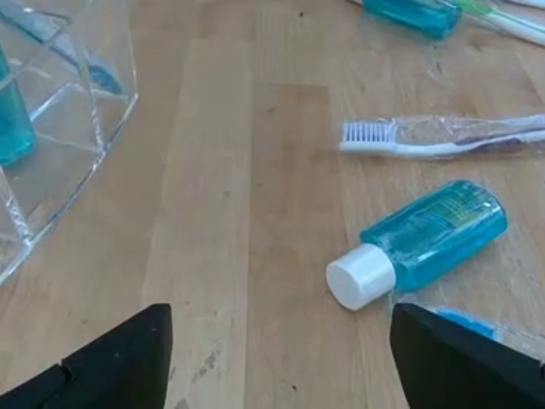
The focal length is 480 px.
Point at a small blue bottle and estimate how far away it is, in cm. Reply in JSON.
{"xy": [434, 232], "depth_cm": 21.1}
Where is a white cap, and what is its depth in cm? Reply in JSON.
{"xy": [361, 274], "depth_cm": 19.6}
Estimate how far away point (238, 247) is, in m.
0.23
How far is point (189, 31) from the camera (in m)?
0.35
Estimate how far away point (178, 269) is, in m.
0.22
